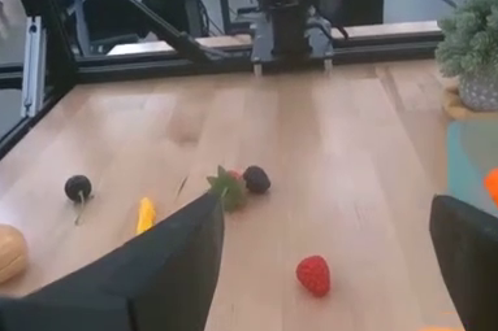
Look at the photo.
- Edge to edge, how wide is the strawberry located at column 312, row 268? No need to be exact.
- Approx. 2 centimeters.
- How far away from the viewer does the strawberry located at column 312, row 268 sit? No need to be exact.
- Approx. 30 centimeters.
